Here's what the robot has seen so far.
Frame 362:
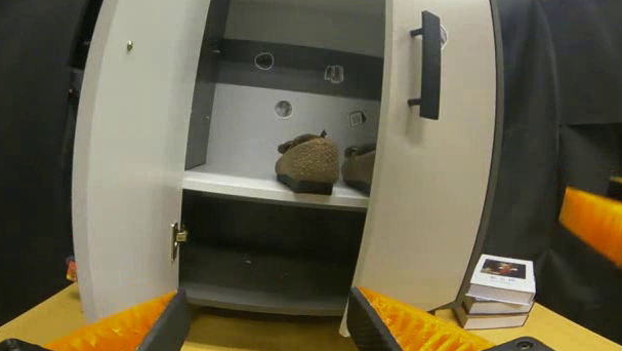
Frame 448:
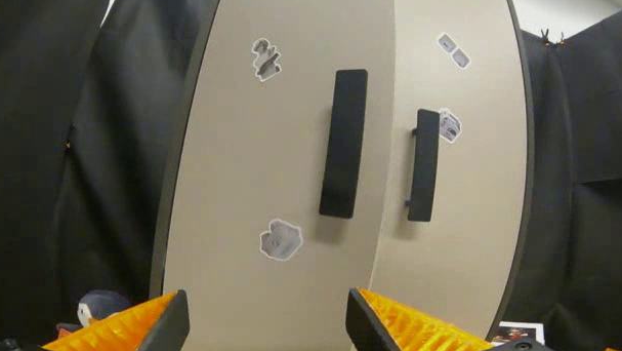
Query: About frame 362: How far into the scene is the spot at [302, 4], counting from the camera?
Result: Depth: 658 mm.
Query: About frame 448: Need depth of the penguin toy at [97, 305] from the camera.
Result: 434 mm.
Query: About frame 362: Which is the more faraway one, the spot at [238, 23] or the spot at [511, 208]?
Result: Looks like the spot at [511, 208].
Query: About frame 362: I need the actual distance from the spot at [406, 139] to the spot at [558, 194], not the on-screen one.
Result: Somewhere around 1237 mm.
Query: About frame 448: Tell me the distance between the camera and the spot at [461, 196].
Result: It's roughly 400 mm from the lens.
